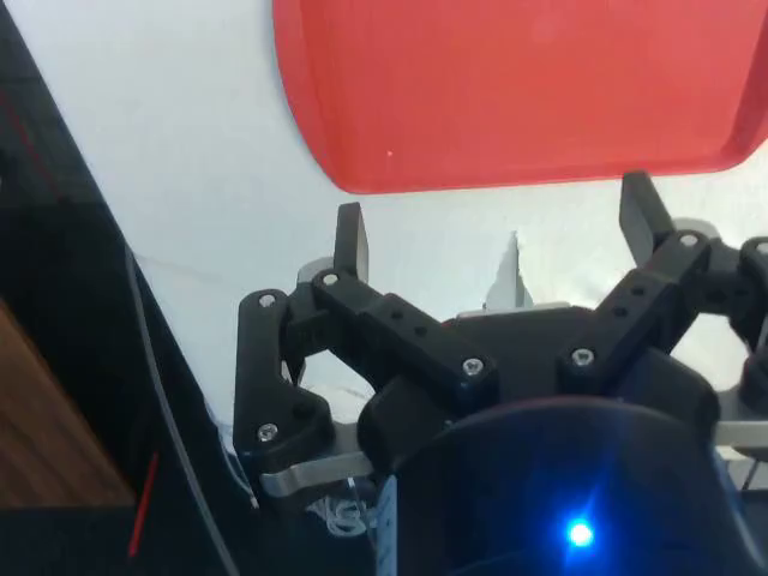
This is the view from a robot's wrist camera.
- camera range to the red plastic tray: 58.5 centimeters
